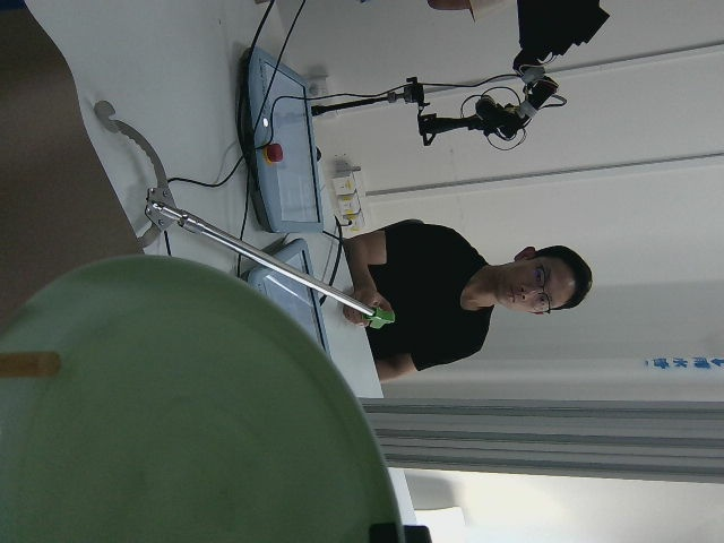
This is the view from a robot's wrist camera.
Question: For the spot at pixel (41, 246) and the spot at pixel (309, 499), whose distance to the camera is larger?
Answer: the spot at pixel (41, 246)

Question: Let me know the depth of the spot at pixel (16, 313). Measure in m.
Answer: 0.184 meters

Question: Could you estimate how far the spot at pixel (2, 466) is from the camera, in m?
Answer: 0.186 meters

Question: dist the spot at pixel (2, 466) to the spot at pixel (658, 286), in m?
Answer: 2.642 meters

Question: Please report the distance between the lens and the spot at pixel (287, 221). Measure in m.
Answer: 0.891 meters

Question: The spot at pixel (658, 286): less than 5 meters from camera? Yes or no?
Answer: yes

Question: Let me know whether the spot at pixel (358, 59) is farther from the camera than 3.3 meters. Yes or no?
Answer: no

